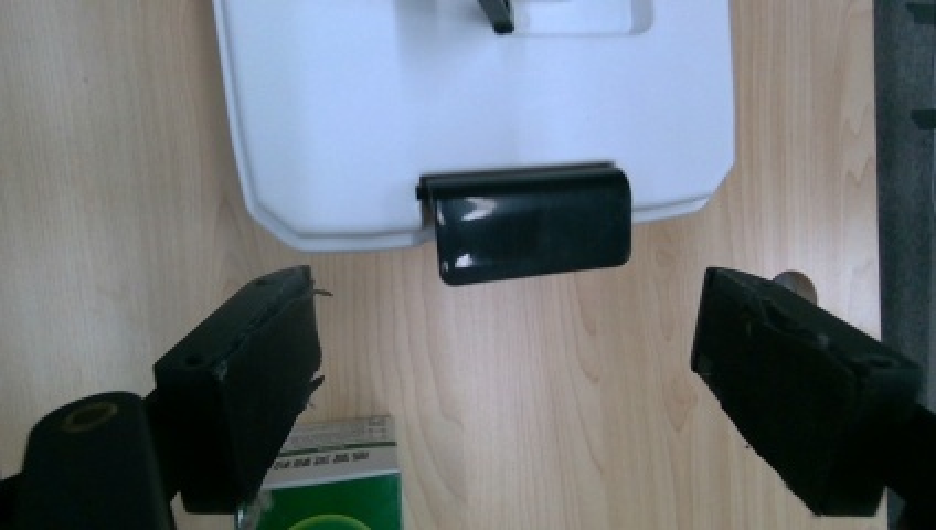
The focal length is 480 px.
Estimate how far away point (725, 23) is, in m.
0.17
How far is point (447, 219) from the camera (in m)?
0.15
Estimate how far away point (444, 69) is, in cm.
15.3
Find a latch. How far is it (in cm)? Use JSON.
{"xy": [530, 221], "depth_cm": 15.2}
